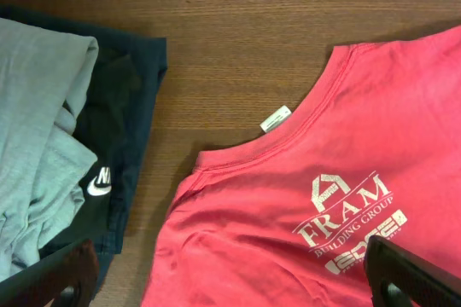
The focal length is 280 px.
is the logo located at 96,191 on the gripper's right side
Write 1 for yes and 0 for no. 0
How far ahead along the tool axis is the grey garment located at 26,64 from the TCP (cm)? About 13.2 centimetres.
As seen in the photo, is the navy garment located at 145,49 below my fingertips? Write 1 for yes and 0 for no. 0.
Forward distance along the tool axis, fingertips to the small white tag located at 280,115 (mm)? About 202 millimetres.
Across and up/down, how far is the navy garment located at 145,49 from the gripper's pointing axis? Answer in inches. Left 3.0 inches and up 1.9 inches.
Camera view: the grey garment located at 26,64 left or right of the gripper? Left.
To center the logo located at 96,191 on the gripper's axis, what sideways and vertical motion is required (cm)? Left 11.5 centimetres and down 6.0 centimetres.
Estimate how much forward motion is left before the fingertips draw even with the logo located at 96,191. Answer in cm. About 12.6 centimetres.
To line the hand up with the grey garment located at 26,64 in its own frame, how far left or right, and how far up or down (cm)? Left 14.6 centimetres and up 4.4 centimetres.
